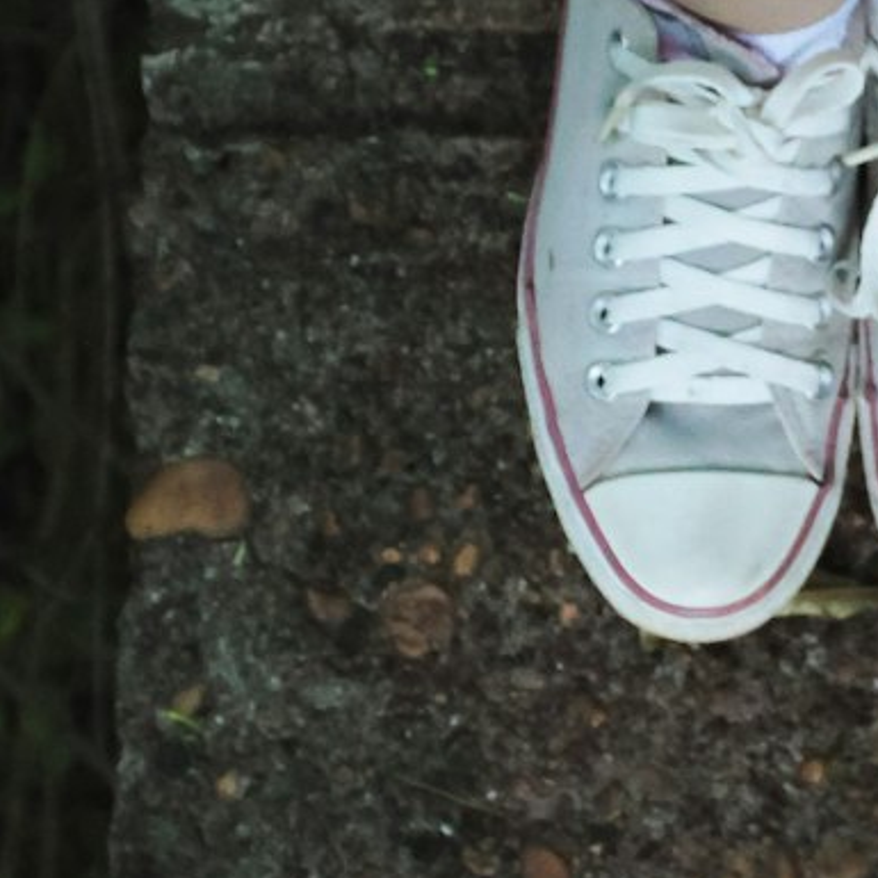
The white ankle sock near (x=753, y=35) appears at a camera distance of 35.4 in.
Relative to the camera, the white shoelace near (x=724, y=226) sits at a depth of 36.8 in.
